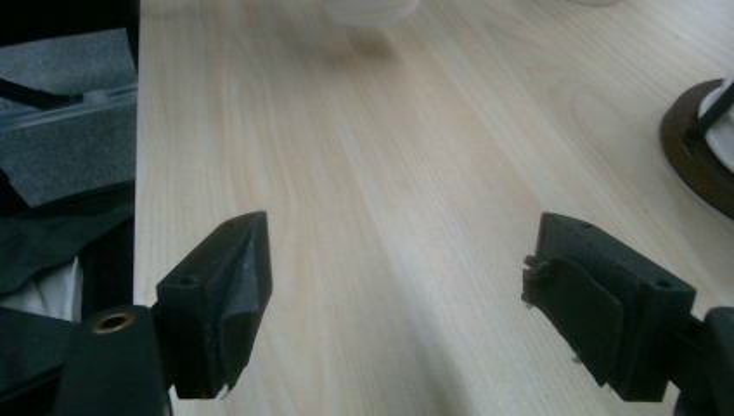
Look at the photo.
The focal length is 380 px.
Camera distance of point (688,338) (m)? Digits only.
0.06
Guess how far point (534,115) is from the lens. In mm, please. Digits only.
219
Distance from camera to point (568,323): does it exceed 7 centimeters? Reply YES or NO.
YES
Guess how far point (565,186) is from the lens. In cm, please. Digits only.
19
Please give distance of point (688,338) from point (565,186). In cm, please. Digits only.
14
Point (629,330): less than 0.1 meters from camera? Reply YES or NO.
YES
